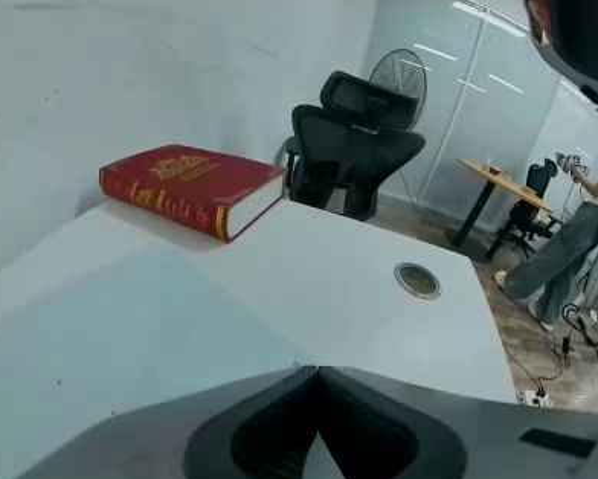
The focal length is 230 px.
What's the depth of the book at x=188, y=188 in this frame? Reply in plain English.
Looking through the camera, the book at x=188, y=188 is about 11.4 in away.
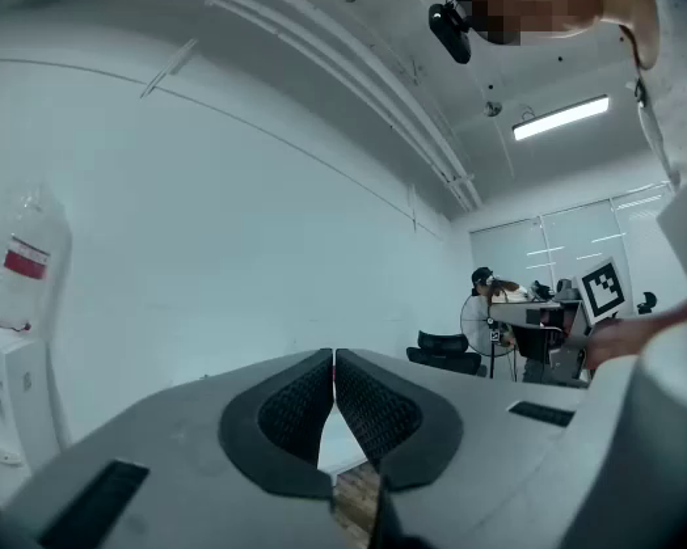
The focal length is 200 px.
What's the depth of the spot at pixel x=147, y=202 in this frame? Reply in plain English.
Looking through the camera, the spot at pixel x=147, y=202 is about 22.4 in away.
